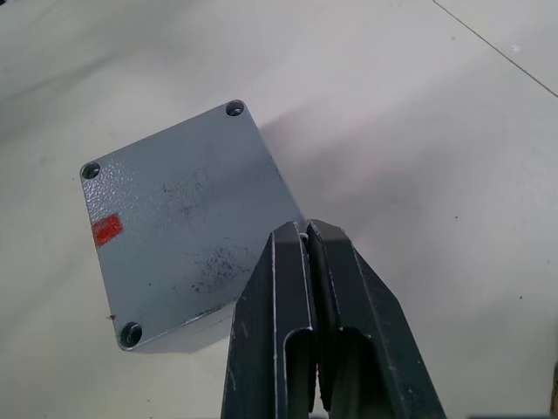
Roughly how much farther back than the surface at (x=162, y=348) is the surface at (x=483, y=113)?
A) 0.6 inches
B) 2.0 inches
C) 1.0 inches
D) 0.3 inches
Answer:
B
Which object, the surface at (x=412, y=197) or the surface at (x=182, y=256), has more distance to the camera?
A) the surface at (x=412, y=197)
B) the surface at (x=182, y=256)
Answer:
A
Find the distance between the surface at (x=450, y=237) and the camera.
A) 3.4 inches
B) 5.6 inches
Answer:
B
